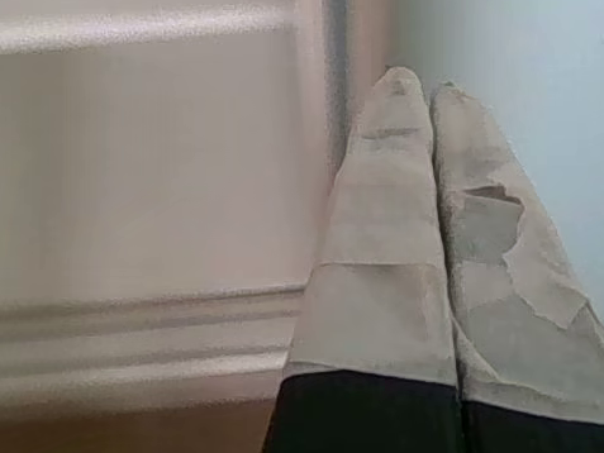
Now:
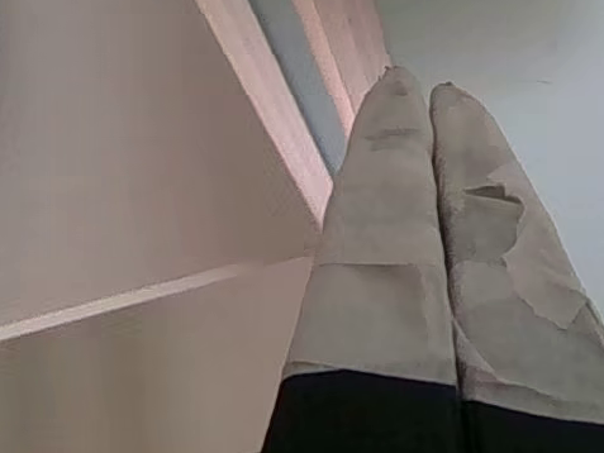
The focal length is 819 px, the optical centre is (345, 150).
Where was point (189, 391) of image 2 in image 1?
[108, 233]
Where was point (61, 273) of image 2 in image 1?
out of view
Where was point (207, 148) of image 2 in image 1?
out of view
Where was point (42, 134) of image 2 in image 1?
out of view
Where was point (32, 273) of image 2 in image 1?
out of view
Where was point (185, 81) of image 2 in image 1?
out of view
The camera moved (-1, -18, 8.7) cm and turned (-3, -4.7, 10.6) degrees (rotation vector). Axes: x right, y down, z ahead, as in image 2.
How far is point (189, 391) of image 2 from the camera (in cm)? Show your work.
In image 1: (108, 233)
Lens distortion: small
Without the rotation = (108, 233) rotated by (3, 4.7, -10.6) degrees = (195, 224)
Parallax in y = 224 - 391 = -167 px
Pixels from centre = 224 - 150 = 74 px
Depth = (focal length · move down - pixels from centre · move ahead) / parallax = (819 · (-18) - 74 · 8.7) / (-167) = (-14742 - 643.8) / (-167) = -15385.8 / (-167) = 92.1 cm
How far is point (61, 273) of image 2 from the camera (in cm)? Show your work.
In image 1: out of view, so can't triangulate
Estimated depth ≈ 50.9 cm
